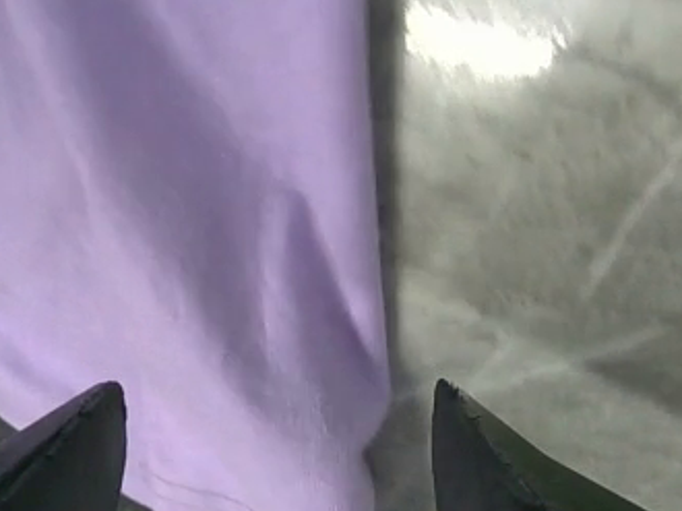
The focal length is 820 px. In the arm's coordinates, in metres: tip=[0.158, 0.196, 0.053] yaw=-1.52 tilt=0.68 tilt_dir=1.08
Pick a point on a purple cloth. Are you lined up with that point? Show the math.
Purple cloth: pixel (54, 42)
Spot straight below the gripper: (386, 308)
Error right in the image ≈ -0.090 m
Error up in the image ≈ 0.047 m
Image right, in the arm's axes = (cos(yaw), sin(yaw)) = (cos(-1.52), sin(-1.52)) = (0.051, -0.999)
Image up, in the arm's axes = (-sin(yaw), cos(yaw)) = (0.999, 0.051)
Move = error right × image right + error up × image up = -0.090 × (0.051, -0.999) + 0.047 × (0.999, 0.051) = (0.042, 0.092) m
New position = tip + move = (0.158, 0.196) + (0.042, 0.092) = (0.200, 0.288) m
Distance to move = √(0.042² + 0.092²) = 0.101 m
Lined up (within 0.02 m)? 0.101 ≥ 0.02, so no
